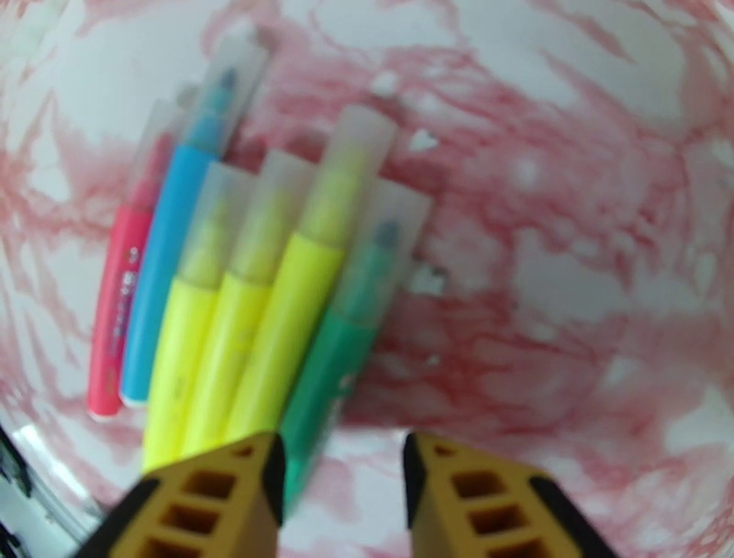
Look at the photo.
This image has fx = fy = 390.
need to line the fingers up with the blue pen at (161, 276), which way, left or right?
To reach the blue pen at (161, 276), the hand has to go left.
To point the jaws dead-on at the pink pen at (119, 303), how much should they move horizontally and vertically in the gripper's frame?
To line the gripper up with the pink pen at (119, 303) in its own frame, it should move 8.1cm to the left and 2.0cm up.
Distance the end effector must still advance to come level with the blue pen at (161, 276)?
The approach-axis offset between the TCP and the blue pen at (161, 276) is 3.7cm.
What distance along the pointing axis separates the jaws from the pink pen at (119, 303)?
Only counting the approach direction, the pink pen at (119, 303) is forward of the fingertip plane by 3.9cm.
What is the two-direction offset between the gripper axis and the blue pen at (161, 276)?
To center the blue pen at (161, 276) on the tool axis, the gripper moves 6.0cm to the left and 3.2cm up.
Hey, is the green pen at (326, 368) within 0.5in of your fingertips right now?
no
